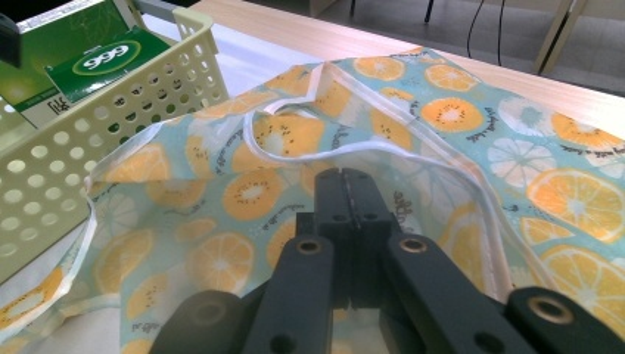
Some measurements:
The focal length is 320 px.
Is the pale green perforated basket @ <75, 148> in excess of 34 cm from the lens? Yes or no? No
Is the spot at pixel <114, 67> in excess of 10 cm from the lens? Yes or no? Yes
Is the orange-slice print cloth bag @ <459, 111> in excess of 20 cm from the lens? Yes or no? Yes
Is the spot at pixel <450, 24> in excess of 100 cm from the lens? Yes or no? Yes
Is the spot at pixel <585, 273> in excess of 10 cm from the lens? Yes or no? Yes
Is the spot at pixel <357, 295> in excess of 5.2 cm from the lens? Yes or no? Yes
